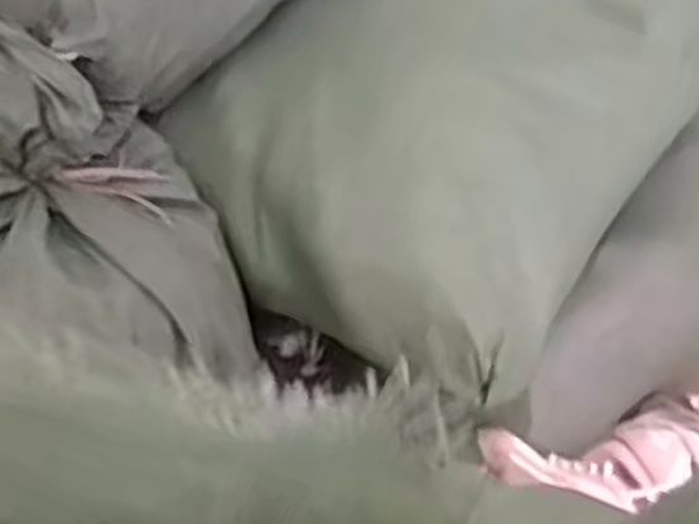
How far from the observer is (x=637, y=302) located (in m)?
1.29

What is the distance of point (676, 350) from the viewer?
1.31 meters

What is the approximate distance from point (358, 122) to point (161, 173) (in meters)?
0.24

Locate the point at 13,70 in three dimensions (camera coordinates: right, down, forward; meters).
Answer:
(-0.343, -0.199, 1.058)

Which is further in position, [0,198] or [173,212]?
[173,212]

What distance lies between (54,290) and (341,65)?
0.43 metres

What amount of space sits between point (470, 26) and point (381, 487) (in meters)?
0.91

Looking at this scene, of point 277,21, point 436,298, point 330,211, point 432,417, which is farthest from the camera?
point 277,21

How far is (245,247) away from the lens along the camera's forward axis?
120.7cm

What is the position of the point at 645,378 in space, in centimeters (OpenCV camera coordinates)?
(41.2, 16.2, 131.1)

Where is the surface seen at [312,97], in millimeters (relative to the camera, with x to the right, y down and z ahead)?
(-41, -197, 1172)

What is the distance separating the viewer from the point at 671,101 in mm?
1304

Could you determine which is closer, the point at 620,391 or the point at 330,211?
the point at 330,211

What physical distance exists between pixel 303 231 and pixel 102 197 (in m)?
0.23

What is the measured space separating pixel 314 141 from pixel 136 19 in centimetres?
24.8

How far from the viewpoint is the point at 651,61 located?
126.0cm

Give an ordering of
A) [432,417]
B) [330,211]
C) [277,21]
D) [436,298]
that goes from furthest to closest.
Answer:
[277,21]
[330,211]
[436,298]
[432,417]

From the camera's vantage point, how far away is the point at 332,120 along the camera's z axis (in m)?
1.15

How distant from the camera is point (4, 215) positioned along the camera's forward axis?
41.79 inches

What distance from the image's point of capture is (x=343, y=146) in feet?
3.76

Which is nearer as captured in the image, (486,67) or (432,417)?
(432,417)

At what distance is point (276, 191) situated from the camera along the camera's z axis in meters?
1.18

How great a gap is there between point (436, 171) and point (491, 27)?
20.6cm
